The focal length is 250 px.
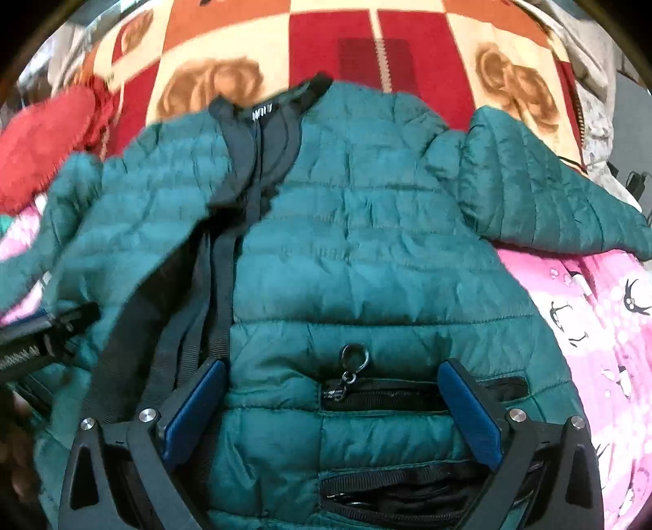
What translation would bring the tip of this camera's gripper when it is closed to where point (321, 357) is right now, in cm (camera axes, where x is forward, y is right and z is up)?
(-2.7, -0.4, 0.8)

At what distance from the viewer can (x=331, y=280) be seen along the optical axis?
130 millimetres

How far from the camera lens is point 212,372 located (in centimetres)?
8.6

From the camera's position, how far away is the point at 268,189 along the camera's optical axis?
0.202 meters

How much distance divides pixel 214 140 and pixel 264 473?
0.320 m

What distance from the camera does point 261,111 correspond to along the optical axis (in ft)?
0.833

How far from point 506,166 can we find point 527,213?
0.165ft

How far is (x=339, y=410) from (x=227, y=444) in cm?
4.5

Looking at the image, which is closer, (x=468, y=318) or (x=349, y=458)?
(x=349, y=458)

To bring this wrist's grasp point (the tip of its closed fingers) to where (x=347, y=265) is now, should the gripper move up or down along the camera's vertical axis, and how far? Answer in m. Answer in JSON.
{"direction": "up", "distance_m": 0.050}

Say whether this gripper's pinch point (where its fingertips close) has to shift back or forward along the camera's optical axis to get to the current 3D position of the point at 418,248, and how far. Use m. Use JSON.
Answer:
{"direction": "forward", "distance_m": 0.040}

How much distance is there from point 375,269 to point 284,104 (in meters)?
0.238

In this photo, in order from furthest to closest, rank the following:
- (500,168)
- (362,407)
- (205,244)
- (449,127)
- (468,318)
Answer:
1. (449,127)
2. (500,168)
3. (205,244)
4. (468,318)
5. (362,407)

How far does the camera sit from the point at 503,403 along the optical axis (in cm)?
8.7

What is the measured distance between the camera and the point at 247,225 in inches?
6.89

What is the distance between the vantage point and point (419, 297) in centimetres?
12.7

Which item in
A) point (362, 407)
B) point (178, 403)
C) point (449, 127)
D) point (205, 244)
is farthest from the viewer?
point (449, 127)

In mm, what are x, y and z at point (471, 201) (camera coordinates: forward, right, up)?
(192, 131, 80)

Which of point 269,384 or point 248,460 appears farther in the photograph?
point 269,384

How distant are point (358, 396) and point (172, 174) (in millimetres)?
279

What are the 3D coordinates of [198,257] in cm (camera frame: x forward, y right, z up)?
(14.0, -8.0, 2.0)

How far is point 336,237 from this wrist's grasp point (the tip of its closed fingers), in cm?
8.0

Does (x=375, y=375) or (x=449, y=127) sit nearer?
(x=375, y=375)

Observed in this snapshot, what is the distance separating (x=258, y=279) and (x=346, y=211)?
10.4cm

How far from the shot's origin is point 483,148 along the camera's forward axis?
0.605ft

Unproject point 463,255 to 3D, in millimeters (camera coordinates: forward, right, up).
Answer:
(167, 101, 25)

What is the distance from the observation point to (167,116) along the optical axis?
11.01 inches
